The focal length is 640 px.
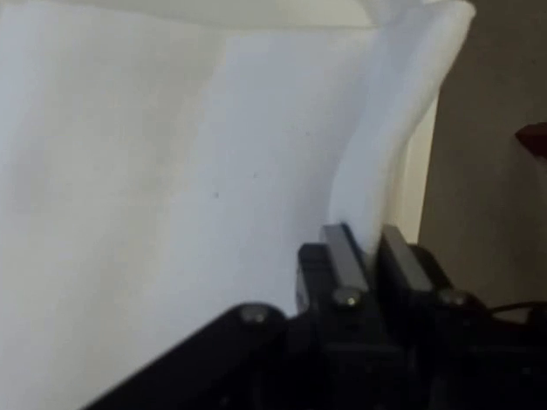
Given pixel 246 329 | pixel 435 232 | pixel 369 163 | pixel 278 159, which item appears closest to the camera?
pixel 246 329

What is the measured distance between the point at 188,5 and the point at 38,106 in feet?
0.237

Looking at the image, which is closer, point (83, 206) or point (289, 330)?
point (289, 330)

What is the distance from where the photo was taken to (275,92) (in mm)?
230

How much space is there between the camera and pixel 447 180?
110.2 centimetres

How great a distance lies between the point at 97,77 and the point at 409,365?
17.4 cm

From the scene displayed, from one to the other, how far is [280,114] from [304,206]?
0.115 ft

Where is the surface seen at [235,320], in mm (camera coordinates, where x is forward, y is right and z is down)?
(120, -7, 22)

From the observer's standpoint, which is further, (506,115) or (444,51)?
(506,115)

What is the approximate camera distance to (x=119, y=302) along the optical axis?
0.765 ft

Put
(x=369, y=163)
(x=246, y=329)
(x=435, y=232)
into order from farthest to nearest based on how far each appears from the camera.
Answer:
(x=435, y=232) > (x=369, y=163) > (x=246, y=329)

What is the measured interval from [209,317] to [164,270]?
2.6 cm

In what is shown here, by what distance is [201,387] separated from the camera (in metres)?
0.101

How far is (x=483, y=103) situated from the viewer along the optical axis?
112.2cm

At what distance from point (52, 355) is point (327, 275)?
12.8 centimetres

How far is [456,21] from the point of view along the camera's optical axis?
17.7 cm

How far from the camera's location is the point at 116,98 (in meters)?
0.236

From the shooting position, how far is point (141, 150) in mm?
238

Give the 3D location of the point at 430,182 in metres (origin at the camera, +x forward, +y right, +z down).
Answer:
(1.095, 0.264, -0.038)

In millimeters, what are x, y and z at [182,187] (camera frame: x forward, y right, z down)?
(237, -34, -7)

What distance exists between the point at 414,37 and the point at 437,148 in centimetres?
95.3

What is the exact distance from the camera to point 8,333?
228 millimetres

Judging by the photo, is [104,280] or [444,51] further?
[104,280]
